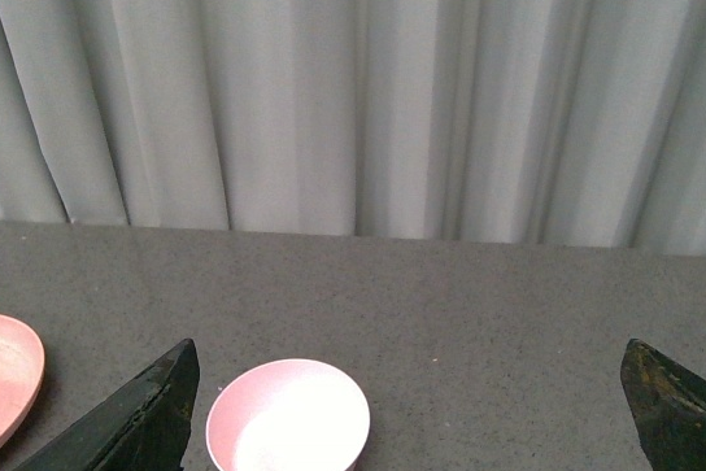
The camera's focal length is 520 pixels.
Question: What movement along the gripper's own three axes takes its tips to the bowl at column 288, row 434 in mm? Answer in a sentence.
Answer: In the tool frame, the bowl is offset from the fingertips by 66mm to the left, 291mm down and 215mm forward.

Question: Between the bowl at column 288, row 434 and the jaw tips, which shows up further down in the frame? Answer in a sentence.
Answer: The bowl at column 288, row 434 is further down in the frame.

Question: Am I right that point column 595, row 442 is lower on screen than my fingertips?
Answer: Yes.

